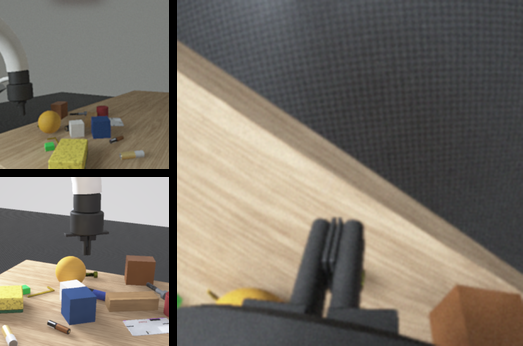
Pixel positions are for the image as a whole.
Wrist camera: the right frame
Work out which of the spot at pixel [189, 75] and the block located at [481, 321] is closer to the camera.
The spot at pixel [189, 75] is closer.

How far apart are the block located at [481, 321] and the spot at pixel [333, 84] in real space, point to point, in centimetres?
Estimated: 79.4 cm.

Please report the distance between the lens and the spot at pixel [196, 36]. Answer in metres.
It's about 0.783 m away.

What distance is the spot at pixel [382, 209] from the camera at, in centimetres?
About 14.6 cm.

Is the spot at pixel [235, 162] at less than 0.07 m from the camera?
No.

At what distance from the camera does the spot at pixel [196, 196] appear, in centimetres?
Roughly 15.2 cm.

